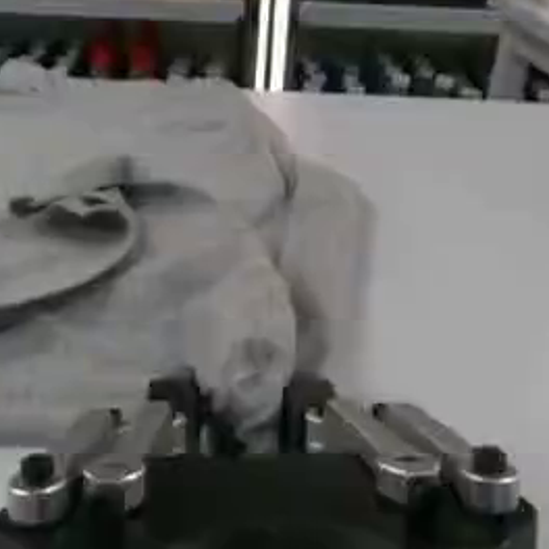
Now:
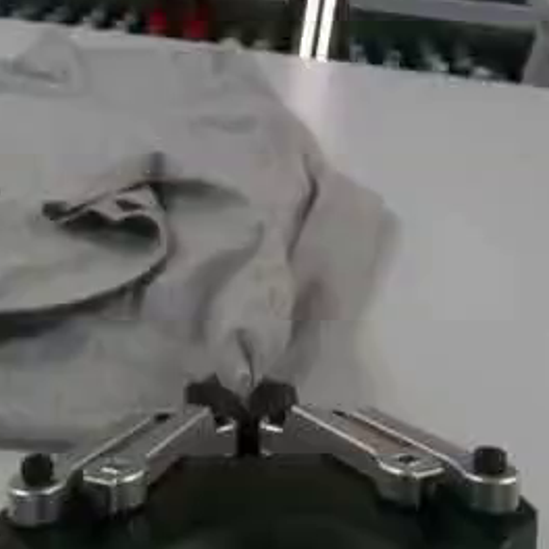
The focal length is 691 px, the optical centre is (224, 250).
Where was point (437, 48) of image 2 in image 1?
[396, 60]
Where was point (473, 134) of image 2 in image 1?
[479, 168]
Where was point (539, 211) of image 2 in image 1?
out of view
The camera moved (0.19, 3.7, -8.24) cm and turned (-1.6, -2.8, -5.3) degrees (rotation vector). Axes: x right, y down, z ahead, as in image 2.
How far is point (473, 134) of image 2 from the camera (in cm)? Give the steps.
Match in image 1: (479, 168)
Lens distortion: small
With the camera's turn undone = (479, 168) rotated by (1.6, 2.8, 5.3) degrees = (527, 173)
Disparity in x = 527 - 473 = 54 px
Pixels from centre = 527 - 224 = 303 px
Depth = (focal length * move right - pixels from centre * move ahead) / disparity = (691 * 0.19 - 303 * (-8.24)) / 54 = (131.29 - (-2496.72)) / 54 = 2628.01 / 54 = 48.7 cm
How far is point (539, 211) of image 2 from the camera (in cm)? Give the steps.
Match in image 1: out of view, so can't triangulate
Depth: about 39.8 cm
